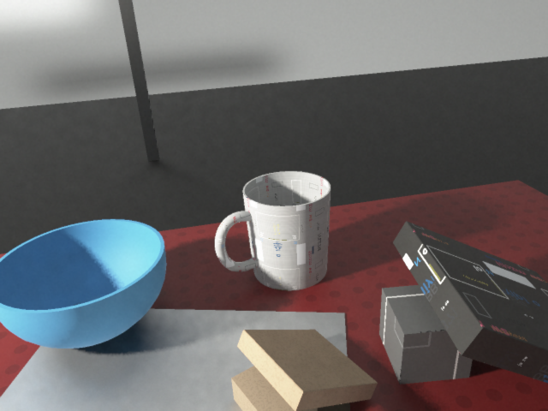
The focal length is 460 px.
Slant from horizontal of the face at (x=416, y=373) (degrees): 90
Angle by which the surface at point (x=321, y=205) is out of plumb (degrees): 2
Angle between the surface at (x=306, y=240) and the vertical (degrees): 2
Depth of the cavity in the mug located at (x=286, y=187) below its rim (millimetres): 92
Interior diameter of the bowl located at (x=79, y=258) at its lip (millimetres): 144
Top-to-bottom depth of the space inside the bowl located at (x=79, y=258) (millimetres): 66
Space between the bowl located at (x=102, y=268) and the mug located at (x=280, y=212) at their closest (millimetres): 47
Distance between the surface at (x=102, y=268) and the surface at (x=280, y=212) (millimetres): 205
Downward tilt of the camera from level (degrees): 26
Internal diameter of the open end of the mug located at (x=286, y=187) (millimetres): 85
